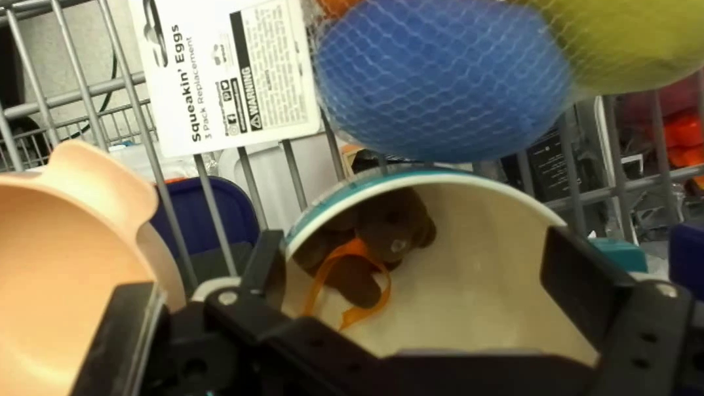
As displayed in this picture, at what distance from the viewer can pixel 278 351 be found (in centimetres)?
9.2

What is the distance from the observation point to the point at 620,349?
0.300 feet

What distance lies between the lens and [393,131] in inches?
6.33

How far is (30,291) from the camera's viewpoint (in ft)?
0.701

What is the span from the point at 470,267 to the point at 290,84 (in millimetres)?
114

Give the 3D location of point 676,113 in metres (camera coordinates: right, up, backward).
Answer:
(0.423, 0.110, -0.649)

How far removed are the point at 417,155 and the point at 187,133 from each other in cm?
9.6

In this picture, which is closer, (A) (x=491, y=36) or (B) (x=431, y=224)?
(A) (x=491, y=36)

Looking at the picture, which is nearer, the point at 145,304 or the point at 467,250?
the point at 145,304

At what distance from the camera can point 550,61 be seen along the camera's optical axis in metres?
0.163

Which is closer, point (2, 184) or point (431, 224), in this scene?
point (2, 184)

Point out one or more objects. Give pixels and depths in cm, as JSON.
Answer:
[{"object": "brown bear plush toy", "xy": [392, 225], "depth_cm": 20.0}, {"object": "cream-white bowl", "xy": [488, 255], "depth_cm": 21.2}]

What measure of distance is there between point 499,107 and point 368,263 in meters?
0.092

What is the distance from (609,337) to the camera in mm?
95

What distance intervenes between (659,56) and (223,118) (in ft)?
0.512

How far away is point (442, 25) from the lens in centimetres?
15.0

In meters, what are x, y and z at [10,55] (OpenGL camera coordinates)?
(-0.592, 0.248, -0.808)

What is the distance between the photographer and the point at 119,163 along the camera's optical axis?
162 millimetres
